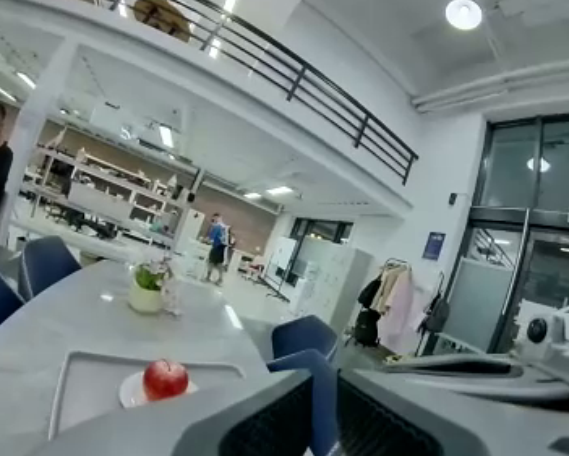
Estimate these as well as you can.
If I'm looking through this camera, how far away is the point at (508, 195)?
2.90 m.

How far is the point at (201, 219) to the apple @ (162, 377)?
5.90 m.

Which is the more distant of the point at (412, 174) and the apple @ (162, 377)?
The point at (412, 174).

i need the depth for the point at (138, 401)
0.34 m.

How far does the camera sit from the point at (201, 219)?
5.96 m.

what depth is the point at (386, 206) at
3.94 m.

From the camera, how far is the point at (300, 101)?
3.34 m.

